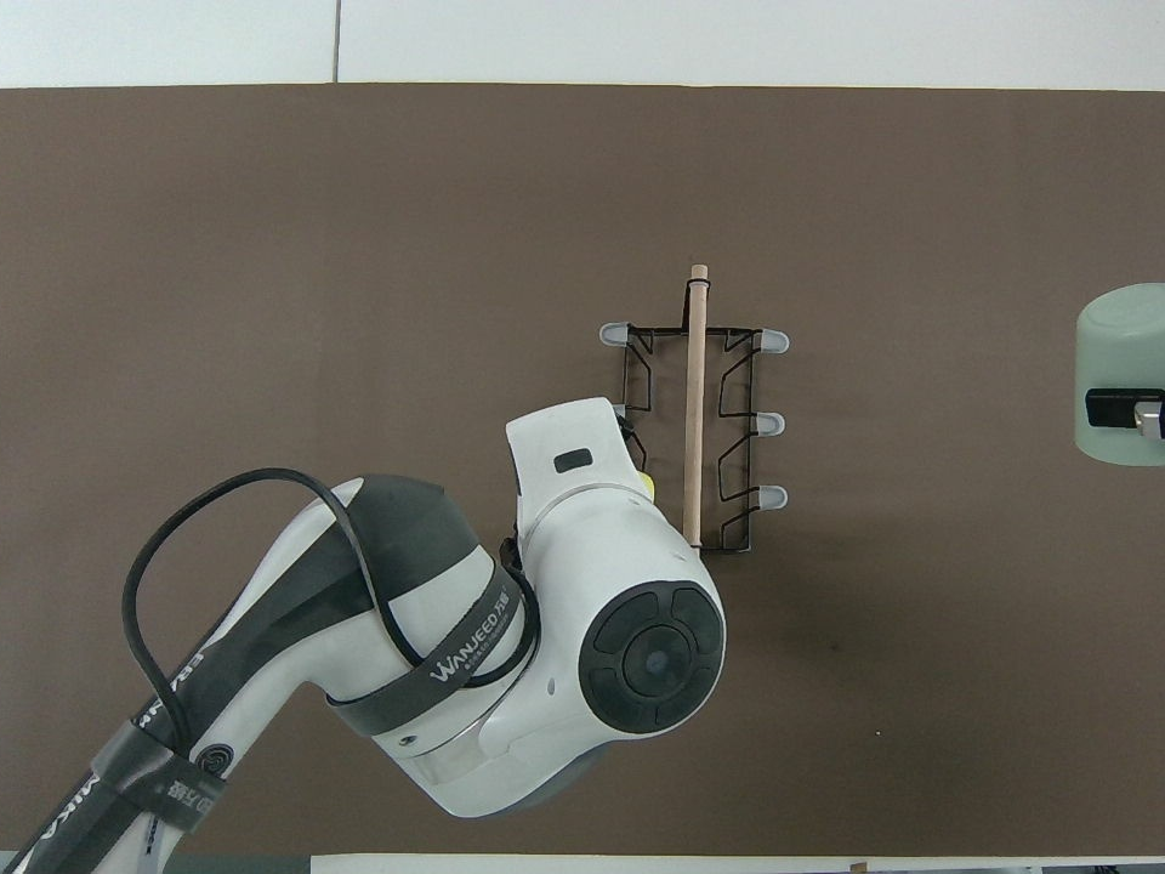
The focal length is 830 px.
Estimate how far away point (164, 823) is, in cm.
30.7
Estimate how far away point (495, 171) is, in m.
0.890
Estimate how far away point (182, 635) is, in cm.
83.6
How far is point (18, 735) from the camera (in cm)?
81.8
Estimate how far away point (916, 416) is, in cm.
85.8
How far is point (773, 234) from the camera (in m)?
0.881
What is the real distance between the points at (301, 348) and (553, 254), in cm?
28.1
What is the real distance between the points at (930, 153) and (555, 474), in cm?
62.4
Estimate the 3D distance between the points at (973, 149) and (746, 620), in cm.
55.3
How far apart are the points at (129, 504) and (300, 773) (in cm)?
32.4
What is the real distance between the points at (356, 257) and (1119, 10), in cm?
87.5
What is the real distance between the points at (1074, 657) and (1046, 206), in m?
0.468
